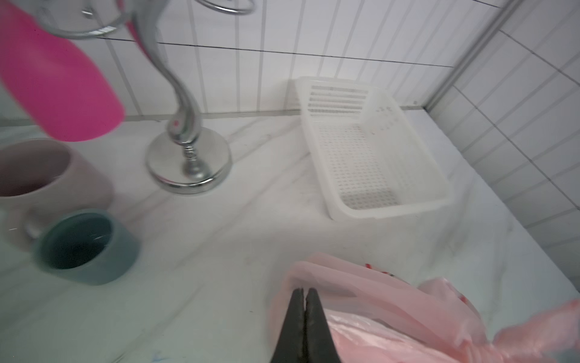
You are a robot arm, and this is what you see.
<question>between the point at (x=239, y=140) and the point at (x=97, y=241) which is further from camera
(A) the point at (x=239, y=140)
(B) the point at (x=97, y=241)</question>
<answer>(A) the point at (x=239, y=140)</answer>
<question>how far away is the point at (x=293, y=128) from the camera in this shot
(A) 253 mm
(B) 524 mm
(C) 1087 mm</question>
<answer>(B) 524 mm</answer>
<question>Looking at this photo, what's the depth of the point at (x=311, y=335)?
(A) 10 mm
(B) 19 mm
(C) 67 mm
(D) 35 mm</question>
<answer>(C) 67 mm</answer>
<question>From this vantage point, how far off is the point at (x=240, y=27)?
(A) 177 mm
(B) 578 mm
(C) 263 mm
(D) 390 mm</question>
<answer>(D) 390 mm</answer>
